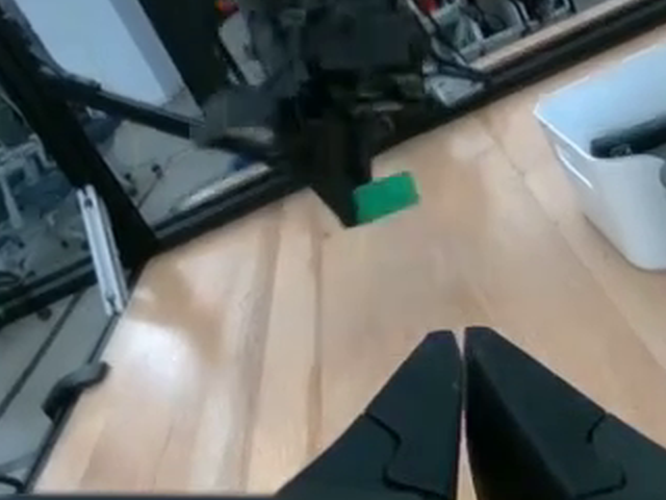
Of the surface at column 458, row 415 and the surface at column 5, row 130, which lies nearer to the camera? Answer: the surface at column 458, row 415
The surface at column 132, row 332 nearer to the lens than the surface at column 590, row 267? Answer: no
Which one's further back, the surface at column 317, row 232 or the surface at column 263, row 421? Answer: the surface at column 317, row 232
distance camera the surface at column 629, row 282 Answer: about 38.4 centimeters
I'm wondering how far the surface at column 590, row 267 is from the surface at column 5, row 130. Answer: about 491.9 centimeters
